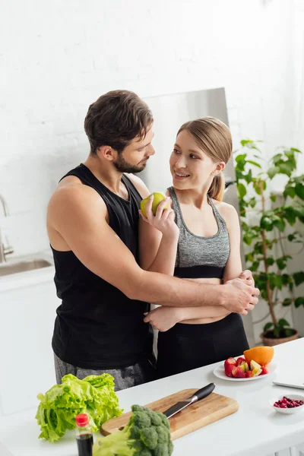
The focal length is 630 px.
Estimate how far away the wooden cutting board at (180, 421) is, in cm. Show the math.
Opposite edges: (101, 433), (238, 404)
Physical size across the line of sight ≈ 33.8 cm
Apparent size = √((238 - 101)² + (433 - 404)²) = 140 px
Distance from the camera = focal length × physical size / apparent size = 630 × 33.8 / 140 = 152.1 cm
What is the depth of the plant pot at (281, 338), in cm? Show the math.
Opposite edges: (261, 338), (298, 335)
Physical size across the line of sight ≈ 23.4 cm
Apparent size = √((298 - 261)² + (338 - 335)²) = 37 px
Distance from the camera = focal length × physical size / apparent size = 630 × 23.4 / 37 = 398.4 cm
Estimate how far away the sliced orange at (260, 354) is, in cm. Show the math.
Opposite edges: (243, 355), (273, 355)
Physical size across the line of sight ≈ 8.6 cm
Apparent size = 273 - 243 = 30 px
Distance from the camera = focal length × physical size / apparent size = 630 × 8.6 / 30 = 180.6 cm
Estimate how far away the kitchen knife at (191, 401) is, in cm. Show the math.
Opposite edges: (164, 415), (215, 386)
Physical size across the line of sight ≈ 14.4 cm
Apparent size = √((215 - 164)² + (415 - 386)²) = 59 px
Distance from the camera = focal length × physical size / apparent size = 630 × 14.4 / 59 = 153.8 cm
